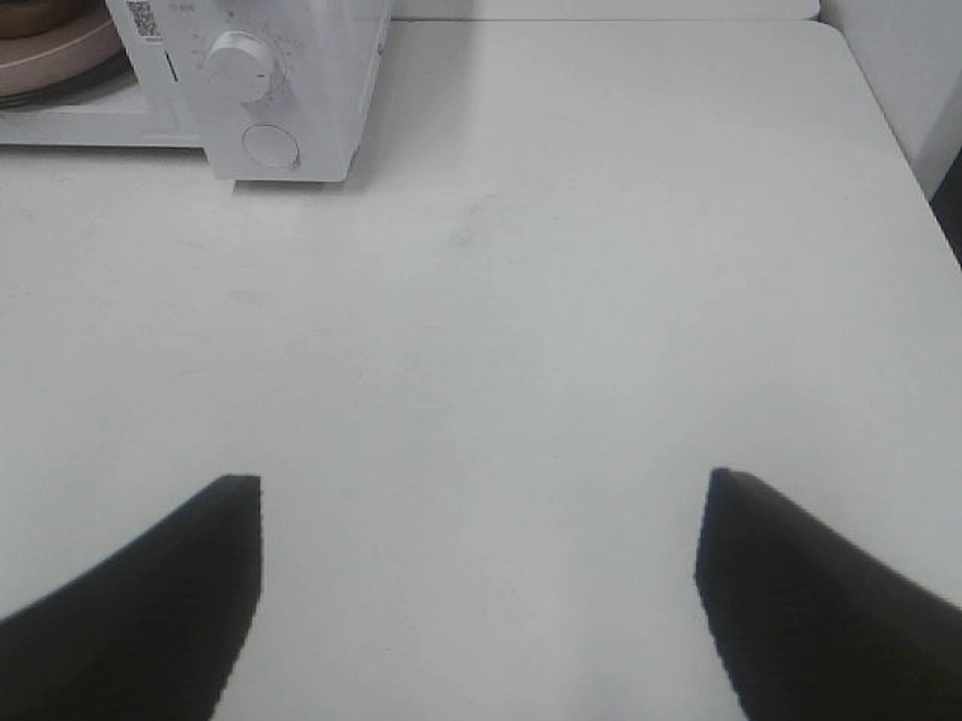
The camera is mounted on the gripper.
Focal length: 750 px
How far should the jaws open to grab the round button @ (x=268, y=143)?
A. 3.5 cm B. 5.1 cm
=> A
